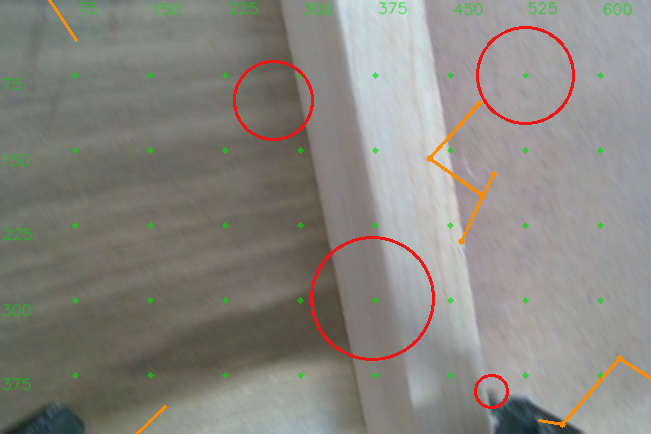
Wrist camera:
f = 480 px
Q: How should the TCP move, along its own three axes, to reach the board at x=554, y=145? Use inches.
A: right 2.7 inches, up 1.8 inches, forward 2.0 inches
